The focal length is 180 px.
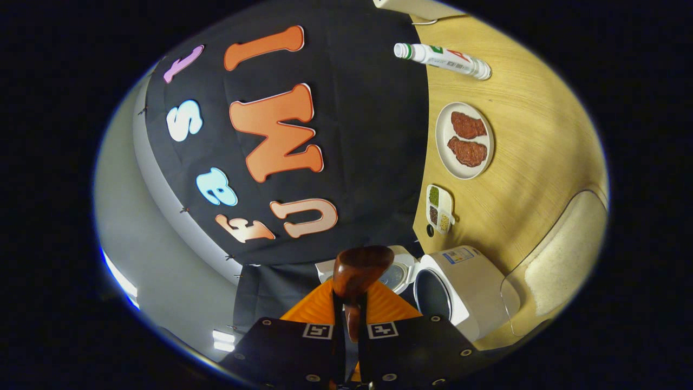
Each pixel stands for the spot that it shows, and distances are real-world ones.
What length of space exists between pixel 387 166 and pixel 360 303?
66.1 centimetres

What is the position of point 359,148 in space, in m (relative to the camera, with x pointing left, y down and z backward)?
(-0.041, -0.213, -0.629)

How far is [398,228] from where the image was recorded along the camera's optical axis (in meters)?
1.070

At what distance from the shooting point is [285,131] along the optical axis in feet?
1.788

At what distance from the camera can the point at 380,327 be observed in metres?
0.062

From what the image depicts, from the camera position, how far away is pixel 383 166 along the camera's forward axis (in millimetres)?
696

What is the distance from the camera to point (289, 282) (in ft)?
3.380

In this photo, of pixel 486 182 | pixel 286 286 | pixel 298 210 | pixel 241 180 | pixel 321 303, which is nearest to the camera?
pixel 321 303

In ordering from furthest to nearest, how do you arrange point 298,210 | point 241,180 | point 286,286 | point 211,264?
point 211,264
point 286,286
point 298,210
point 241,180

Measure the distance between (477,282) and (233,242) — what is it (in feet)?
4.427

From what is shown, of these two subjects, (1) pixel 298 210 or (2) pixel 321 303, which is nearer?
(2) pixel 321 303

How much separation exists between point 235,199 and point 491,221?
3.330 feet

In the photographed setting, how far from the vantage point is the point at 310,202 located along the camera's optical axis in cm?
81.4

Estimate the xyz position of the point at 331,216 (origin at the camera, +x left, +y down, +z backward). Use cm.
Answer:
(8.8, 10.6, -90.1)

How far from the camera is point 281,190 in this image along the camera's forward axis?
2.428 ft

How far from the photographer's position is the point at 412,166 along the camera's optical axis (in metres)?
0.697

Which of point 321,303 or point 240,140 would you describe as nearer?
point 321,303

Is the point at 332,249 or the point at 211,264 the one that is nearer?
the point at 332,249

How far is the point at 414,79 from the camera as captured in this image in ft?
1.436

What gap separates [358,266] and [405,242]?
118.8cm

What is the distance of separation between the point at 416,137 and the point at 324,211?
0.582 m

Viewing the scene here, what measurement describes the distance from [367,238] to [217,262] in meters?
1.552

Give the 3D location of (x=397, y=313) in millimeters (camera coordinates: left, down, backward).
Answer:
(-29, 76, -78)
